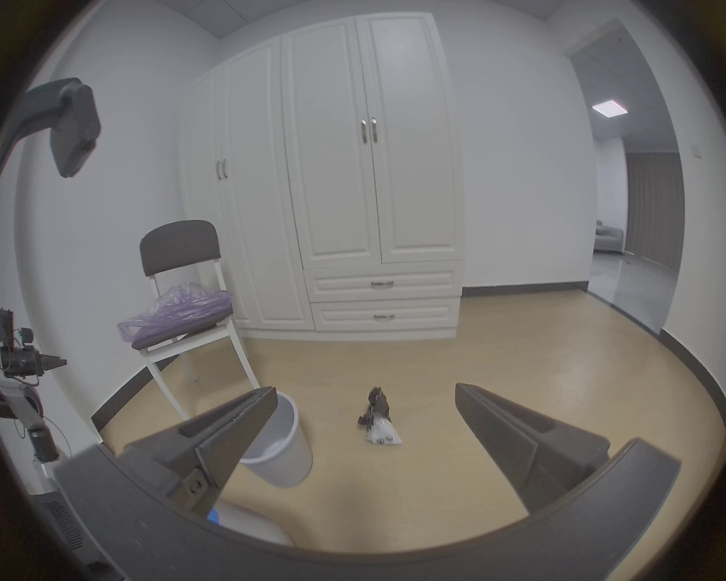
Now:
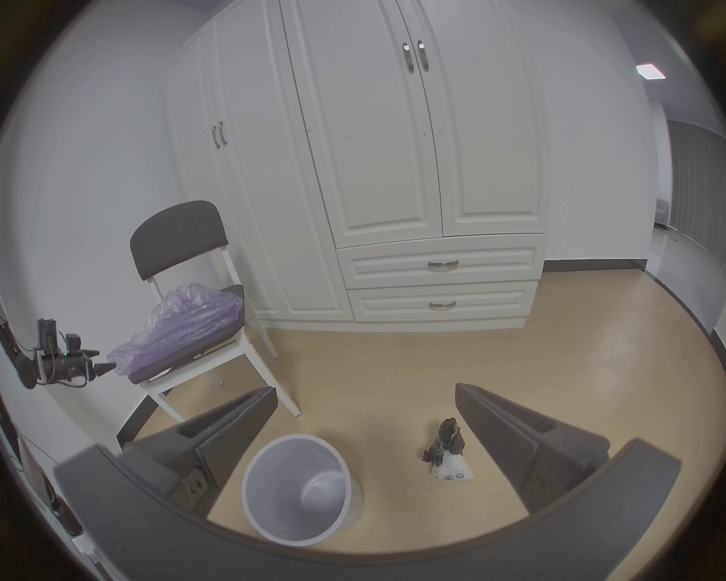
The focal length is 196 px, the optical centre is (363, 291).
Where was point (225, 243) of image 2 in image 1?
[218, 257]
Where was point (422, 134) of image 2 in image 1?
[368, 190]
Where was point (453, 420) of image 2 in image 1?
[378, 388]
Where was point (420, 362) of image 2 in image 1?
[366, 361]
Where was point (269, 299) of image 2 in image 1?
[245, 309]
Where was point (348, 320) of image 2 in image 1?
[310, 329]
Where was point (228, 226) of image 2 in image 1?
[222, 244]
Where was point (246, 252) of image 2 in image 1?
[230, 267]
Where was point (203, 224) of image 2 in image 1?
[202, 239]
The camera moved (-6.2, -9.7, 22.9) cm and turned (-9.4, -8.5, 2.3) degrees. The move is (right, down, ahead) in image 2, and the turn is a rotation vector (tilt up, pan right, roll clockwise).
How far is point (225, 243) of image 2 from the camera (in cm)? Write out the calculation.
In image 1: (218, 257)
Lens distortion: too large to triangulate
Depth by eye ~ 63.9 cm
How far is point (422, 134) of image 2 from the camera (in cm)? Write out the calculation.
In image 1: (368, 190)
Lens distortion: too large to triangulate
Depth by eye ~ 48.1 cm
